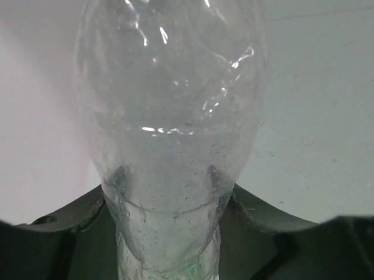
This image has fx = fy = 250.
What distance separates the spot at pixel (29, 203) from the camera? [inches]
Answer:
24.6 inches.
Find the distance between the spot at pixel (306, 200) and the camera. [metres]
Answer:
0.252 metres.
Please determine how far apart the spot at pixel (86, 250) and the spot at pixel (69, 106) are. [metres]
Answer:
0.613 metres.
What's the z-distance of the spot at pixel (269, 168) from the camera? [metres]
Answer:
0.284 metres.
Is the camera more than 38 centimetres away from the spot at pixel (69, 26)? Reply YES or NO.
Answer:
YES.
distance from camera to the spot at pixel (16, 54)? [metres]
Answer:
0.511 metres.
